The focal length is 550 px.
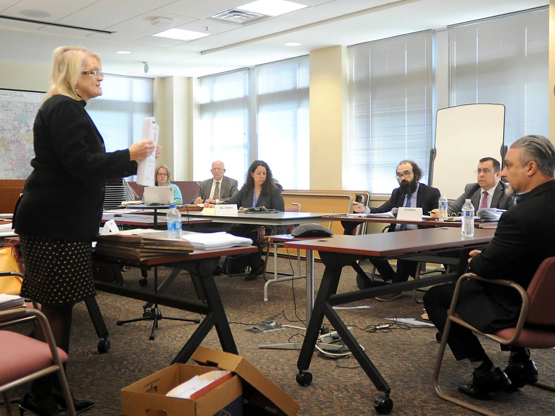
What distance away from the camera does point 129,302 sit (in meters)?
4.61

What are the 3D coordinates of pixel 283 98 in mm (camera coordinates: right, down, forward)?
(89, -1729, 8672)

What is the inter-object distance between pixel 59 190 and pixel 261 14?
491cm

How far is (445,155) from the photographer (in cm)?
598

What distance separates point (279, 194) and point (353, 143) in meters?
2.24

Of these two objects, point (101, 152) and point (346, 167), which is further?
point (346, 167)

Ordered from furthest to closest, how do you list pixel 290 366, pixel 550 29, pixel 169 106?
pixel 169 106, pixel 550 29, pixel 290 366

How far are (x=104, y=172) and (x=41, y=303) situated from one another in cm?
57

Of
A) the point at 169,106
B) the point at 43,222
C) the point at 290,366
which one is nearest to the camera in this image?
the point at 43,222

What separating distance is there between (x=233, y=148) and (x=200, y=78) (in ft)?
5.16

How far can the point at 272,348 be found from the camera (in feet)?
10.7

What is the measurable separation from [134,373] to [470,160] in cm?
423

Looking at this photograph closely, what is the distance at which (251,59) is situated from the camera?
28.1ft

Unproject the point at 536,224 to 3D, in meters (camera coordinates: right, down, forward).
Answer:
(1.01, 0.07, 2.13)

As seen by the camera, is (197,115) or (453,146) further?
(197,115)

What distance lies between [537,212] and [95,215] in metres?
1.73

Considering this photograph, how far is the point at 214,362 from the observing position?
2.21 metres

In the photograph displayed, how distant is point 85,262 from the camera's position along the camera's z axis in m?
2.15

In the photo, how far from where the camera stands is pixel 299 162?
8.49 meters

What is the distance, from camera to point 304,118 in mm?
8322

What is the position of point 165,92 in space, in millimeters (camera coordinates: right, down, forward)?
(-2068, -2140, 10191)

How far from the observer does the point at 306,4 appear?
5914 millimetres

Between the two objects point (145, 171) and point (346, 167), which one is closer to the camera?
point (145, 171)
